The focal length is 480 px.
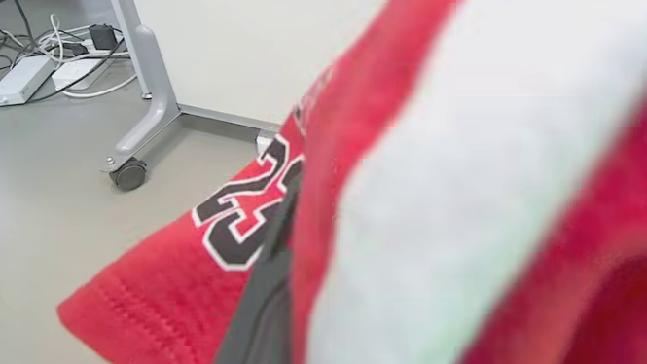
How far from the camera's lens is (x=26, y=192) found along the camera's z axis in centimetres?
91.7

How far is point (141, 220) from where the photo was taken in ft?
2.75

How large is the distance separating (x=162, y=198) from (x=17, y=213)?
27.2 centimetres

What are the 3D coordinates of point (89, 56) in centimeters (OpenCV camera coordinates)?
(-63.3, -33.9, 127.2)

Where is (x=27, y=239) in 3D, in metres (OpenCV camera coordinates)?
(-0.514, 0.100, 0.825)

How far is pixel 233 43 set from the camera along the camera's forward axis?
800 millimetres

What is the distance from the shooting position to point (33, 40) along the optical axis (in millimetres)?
1390

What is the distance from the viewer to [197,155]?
3.152ft

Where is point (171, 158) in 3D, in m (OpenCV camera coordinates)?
(-0.307, -0.049, 0.962)

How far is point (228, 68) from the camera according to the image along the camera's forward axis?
2.775ft

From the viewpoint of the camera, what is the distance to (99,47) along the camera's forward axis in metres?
1.29

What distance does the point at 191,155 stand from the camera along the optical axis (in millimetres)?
962

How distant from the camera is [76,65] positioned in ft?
4.09
